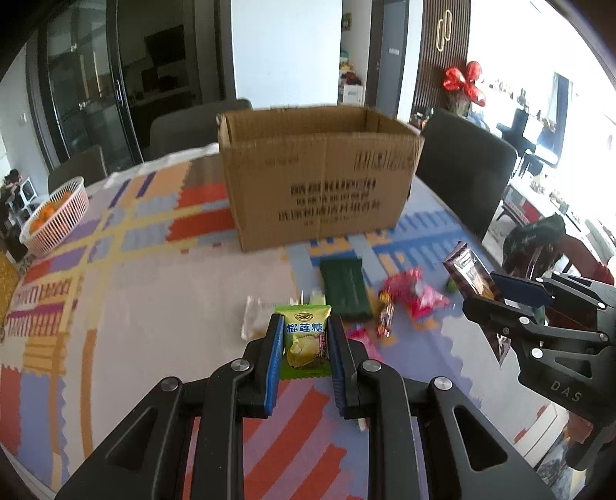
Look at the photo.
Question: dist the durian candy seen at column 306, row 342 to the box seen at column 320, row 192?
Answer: 19.0 cm

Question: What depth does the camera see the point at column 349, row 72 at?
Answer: 274.0 cm

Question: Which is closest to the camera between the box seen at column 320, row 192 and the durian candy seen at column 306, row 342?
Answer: The durian candy

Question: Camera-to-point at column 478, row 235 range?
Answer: 60.4 cm

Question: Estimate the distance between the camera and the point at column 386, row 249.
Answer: 31.7 cm

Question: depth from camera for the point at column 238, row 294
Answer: 26.6 cm

